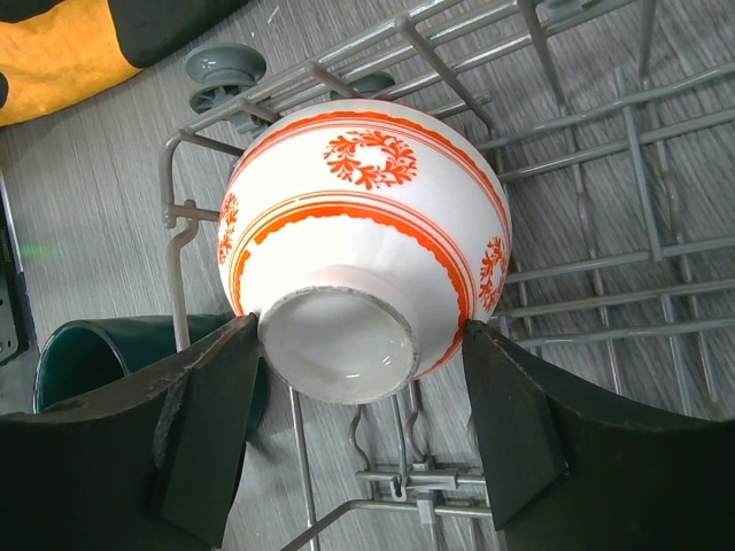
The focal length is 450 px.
(1) Is the dish rack at (327, 75) down or up from the bowl at (363, 238), going by the image?
Options: up | down
Solution: up
(2) Estimate the width of the bowl at (363, 238): is it below 6 cm?
Options: Yes | No
Solution: No
